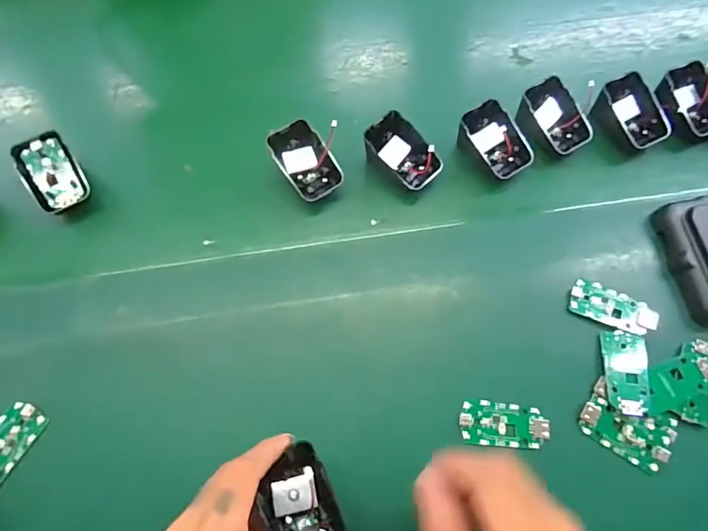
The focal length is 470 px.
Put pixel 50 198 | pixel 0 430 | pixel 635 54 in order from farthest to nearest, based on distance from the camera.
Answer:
pixel 635 54 > pixel 50 198 > pixel 0 430

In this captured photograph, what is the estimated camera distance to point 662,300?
1.251ft

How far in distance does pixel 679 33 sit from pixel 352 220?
1.402 feet

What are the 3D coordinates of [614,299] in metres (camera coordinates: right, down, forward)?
(0.213, 0.028, 0.382)

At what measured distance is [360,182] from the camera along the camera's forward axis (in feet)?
1.439

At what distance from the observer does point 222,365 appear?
39.4cm

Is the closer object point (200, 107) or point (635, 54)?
point (635, 54)

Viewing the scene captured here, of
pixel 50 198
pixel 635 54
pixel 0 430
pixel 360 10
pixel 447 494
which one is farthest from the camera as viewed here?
pixel 360 10

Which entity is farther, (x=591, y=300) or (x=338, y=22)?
(x=338, y=22)

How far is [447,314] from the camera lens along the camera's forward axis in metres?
0.419

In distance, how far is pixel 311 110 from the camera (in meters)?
0.658

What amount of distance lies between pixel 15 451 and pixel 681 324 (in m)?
0.514

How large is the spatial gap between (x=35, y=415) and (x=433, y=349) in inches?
12.53

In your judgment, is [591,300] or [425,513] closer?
[425,513]

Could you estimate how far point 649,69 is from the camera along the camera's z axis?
0.493 meters

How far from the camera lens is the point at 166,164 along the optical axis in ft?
2.151

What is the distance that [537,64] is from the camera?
491mm

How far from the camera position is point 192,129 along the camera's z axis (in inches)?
25.42

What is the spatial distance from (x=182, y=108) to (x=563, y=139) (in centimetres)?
47.9

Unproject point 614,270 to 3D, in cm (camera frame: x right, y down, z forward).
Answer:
(22.3, 0.4, 40.1)

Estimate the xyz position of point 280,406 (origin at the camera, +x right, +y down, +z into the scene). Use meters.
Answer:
(-0.064, 0.123, 0.408)

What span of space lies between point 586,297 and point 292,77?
473 mm

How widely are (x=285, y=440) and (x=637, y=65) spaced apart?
0.510m
